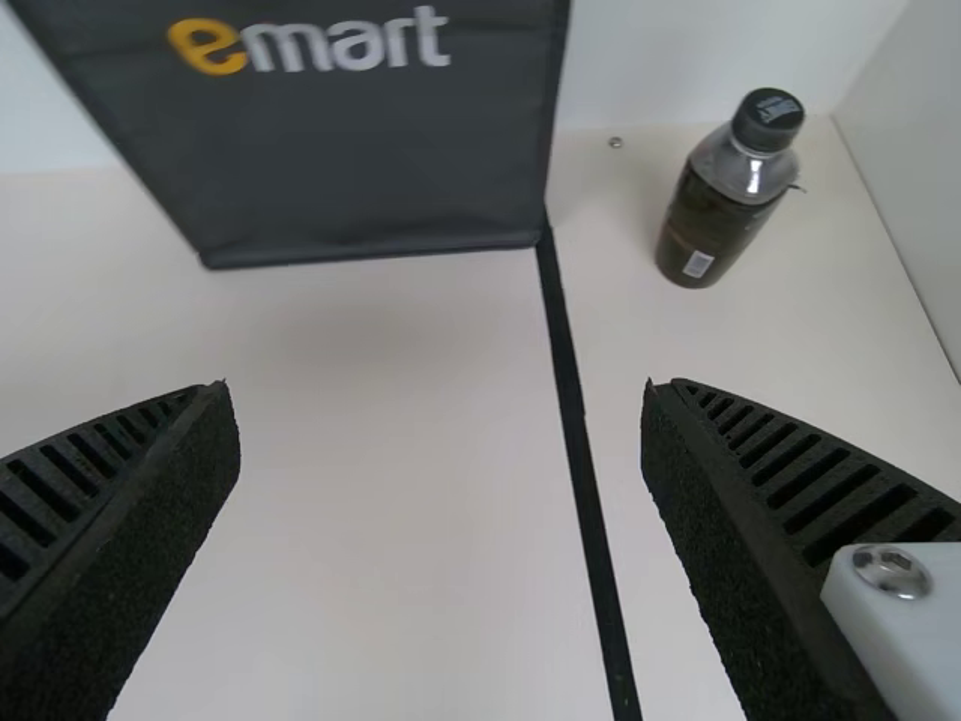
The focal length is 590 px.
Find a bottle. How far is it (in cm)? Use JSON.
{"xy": [742, 168], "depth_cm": 38.5}
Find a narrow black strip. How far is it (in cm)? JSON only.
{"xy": [622, 690], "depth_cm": 37.3}
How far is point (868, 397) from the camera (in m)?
0.460
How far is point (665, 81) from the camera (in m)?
0.538
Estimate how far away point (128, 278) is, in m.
0.505
